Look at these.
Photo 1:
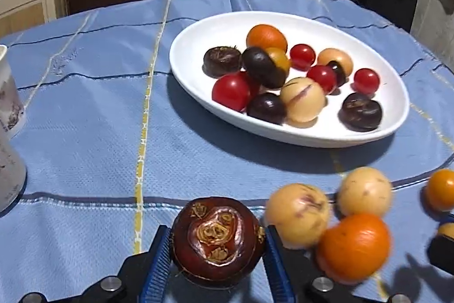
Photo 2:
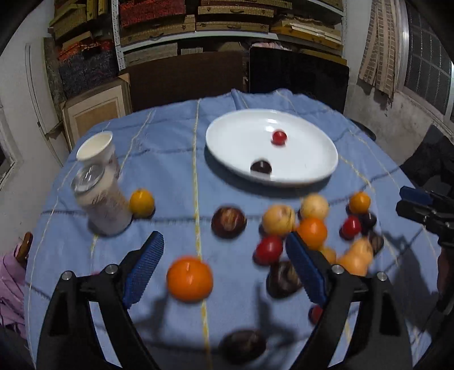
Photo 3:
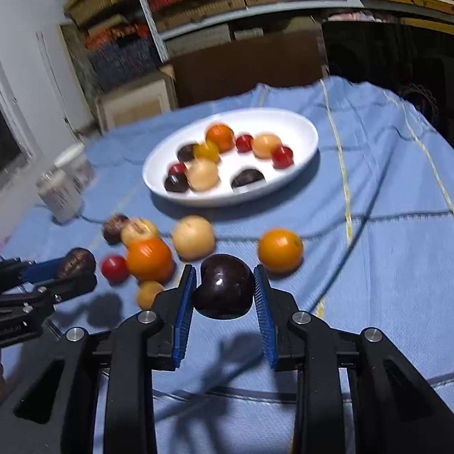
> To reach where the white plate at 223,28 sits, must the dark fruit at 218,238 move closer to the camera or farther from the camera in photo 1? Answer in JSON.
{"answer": "farther"}
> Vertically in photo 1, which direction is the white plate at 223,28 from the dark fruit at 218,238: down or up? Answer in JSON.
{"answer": "up"}
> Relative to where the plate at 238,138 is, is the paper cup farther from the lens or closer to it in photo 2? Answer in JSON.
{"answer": "closer"}
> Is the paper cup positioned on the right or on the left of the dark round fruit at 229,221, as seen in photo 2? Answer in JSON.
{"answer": "left"}
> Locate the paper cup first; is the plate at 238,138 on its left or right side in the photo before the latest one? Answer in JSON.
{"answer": "right"}
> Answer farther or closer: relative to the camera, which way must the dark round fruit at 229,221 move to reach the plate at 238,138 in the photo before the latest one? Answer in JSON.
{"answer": "farther"}
